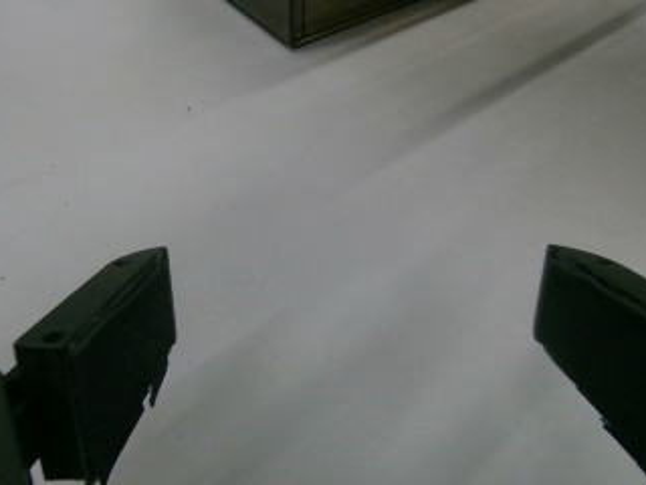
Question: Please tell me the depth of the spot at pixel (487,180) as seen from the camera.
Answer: Around 17.2 cm.

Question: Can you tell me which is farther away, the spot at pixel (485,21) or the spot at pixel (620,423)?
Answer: The spot at pixel (485,21).

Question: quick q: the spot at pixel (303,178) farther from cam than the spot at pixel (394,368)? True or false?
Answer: True.

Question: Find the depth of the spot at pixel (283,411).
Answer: Around 11.6 cm.

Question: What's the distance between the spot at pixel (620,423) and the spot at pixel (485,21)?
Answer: Around 23.9 cm.

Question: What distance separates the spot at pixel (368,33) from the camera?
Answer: Around 23.3 cm.

